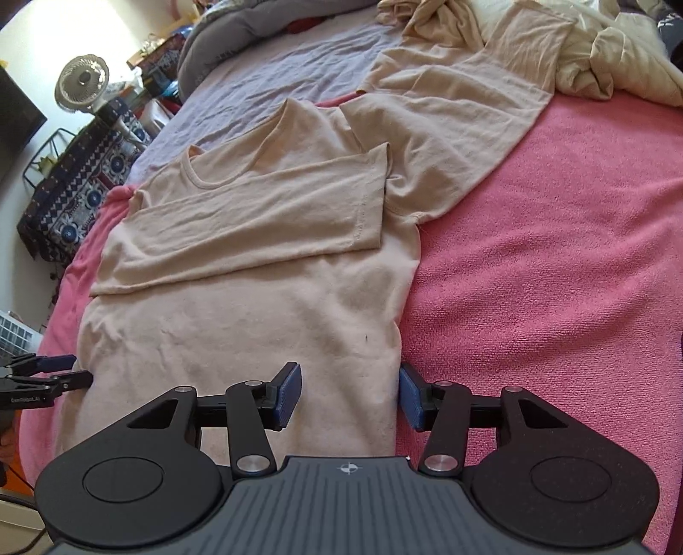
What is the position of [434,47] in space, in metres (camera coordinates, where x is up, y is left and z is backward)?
(0.325, -0.114, -0.320)

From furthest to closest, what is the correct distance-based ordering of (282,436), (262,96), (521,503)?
(262,96), (282,436), (521,503)

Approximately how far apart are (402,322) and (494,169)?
0.440 ft

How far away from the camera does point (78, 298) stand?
1.100 feet

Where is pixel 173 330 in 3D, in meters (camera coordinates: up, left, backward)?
(-0.029, 0.140, -0.227)

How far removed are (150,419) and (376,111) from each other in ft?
0.843

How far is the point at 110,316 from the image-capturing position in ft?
0.900

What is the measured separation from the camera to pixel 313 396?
0.554 feet

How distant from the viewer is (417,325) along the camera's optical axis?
16.9 centimetres

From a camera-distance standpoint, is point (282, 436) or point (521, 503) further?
point (282, 436)

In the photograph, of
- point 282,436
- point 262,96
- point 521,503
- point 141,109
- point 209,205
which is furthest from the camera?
point 141,109

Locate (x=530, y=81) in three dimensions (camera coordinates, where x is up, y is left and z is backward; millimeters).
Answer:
(224, -192, -241)

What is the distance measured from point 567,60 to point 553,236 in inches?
9.30

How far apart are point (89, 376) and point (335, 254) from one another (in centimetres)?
28.9

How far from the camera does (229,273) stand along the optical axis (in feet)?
0.770

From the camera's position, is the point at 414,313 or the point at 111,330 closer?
the point at 414,313

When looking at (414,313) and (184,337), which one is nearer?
(414,313)

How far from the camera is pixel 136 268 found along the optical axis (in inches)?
11.18

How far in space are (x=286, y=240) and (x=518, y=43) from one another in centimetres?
34.4

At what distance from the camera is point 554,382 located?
0.130 m

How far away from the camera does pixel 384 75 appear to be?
11.93 inches

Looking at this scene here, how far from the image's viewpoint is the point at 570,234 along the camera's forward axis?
0.161 metres

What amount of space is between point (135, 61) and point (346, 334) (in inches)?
84.96
